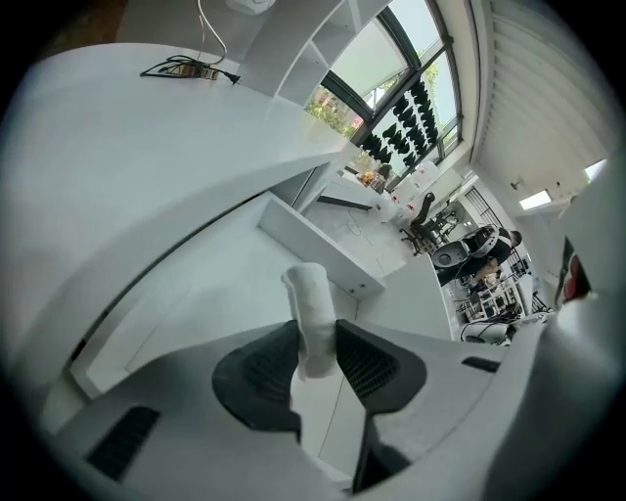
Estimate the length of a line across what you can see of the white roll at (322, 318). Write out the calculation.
Physical size ≈ 2.9 cm
Opposite edges: (297, 322), (336, 316)
Size in pixels = √((336 − 297)² + (322 − 316)²) = 39 px
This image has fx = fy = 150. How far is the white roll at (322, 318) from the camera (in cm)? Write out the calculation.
Distance from the camera = focal length × physical size / size in pixels = 150 × 2.9 / 39 = 11.2 cm
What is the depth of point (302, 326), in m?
0.101
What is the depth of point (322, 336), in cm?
9.9
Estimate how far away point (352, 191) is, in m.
1.871
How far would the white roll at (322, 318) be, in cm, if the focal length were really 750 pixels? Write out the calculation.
Distance from the camera = focal length × physical size / size in pixels = 750 × 2.9 / 39 = 55.8 cm
